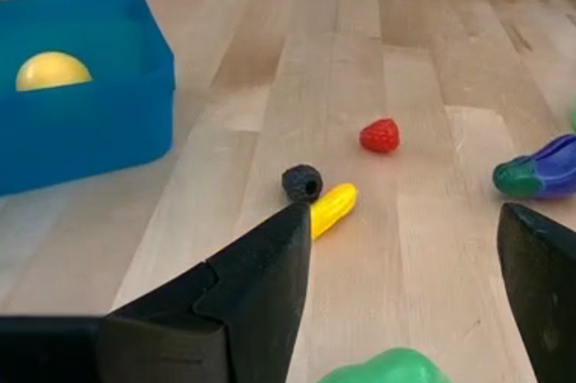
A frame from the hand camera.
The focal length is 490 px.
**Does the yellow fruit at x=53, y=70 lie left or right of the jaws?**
left

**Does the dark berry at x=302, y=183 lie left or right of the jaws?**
left

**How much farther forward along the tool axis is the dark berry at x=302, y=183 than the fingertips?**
16.0 cm

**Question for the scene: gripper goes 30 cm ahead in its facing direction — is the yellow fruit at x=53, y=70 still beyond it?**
nope

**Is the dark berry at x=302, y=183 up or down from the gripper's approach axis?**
down

